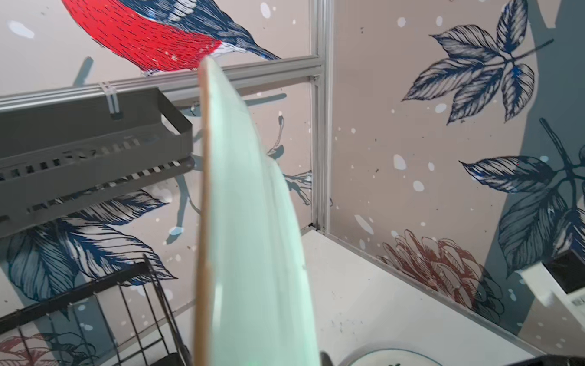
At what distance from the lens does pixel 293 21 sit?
64.5 cm

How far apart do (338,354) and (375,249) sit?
326 millimetres

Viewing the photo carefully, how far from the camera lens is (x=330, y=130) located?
761 mm

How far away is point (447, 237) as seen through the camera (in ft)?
2.004

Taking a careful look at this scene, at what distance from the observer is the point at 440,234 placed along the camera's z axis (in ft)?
2.039

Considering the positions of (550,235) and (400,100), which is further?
(400,100)

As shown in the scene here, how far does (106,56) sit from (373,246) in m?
0.683

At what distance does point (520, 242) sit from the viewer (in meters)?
0.511

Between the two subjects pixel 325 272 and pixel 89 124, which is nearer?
pixel 89 124

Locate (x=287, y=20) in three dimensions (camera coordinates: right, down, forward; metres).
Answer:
(-0.010, -0.320, 0.636)

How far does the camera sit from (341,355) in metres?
0.502

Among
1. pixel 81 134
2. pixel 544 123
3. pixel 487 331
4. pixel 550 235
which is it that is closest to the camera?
pixel 81 134

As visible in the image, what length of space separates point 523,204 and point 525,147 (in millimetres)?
91

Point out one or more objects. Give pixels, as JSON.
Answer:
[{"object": "pale green plate", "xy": [253, 268]}]

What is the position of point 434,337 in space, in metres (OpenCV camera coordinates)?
(0.260, 0.264, 0.526)

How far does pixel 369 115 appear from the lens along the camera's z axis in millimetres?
657

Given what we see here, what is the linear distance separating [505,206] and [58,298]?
66.4 cm

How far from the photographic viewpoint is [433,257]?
652 millimetres
